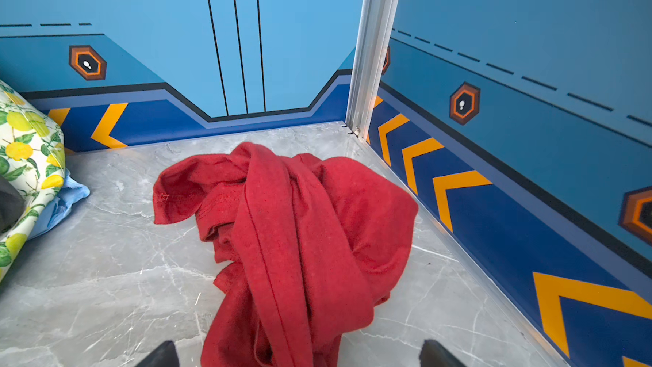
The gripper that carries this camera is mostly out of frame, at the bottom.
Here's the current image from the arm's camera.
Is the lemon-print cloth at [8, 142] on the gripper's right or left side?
left
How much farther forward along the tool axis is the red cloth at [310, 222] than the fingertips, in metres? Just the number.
0.099
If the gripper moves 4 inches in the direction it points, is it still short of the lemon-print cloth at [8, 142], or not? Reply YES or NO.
YES.
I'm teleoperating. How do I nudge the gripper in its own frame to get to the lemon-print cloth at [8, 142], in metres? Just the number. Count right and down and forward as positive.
-0.344, -0.026, 0.239
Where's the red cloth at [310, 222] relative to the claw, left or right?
right
